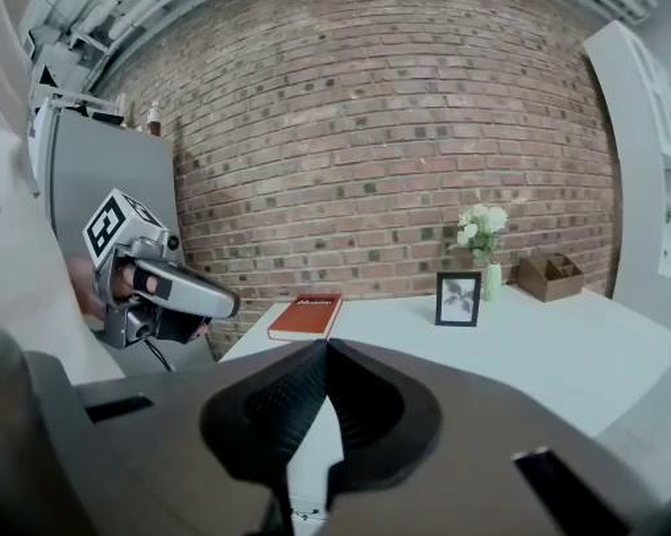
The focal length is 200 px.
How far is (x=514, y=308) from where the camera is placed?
1.631 feet

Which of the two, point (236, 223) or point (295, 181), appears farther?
point (236, 223)

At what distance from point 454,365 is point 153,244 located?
54.1 cm

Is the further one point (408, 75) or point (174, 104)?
point (174, 104)

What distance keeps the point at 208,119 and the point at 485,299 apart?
128.9cm

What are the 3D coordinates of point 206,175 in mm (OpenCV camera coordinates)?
(-551, -381, 703)

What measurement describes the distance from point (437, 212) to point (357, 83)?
0.546 meters

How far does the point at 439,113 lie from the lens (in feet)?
1.740

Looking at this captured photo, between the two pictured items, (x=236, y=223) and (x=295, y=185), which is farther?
(x=236, y=223)

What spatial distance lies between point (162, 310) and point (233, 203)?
2.159 ft

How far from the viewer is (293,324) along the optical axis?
56.7 centimetres

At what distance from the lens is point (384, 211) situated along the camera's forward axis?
654mm

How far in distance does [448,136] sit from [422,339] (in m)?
0.659

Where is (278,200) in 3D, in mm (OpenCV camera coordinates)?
(-209, -245, 691)

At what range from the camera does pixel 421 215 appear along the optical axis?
640 millimetres

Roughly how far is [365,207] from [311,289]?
1.197ft

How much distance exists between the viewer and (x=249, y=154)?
658 mm

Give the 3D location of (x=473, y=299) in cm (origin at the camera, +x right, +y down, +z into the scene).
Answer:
(35.8, 8.9, 46.3)

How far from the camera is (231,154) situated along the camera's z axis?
2.185 ft

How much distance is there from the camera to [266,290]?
0.797 m

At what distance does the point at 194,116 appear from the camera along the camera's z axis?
635 mm
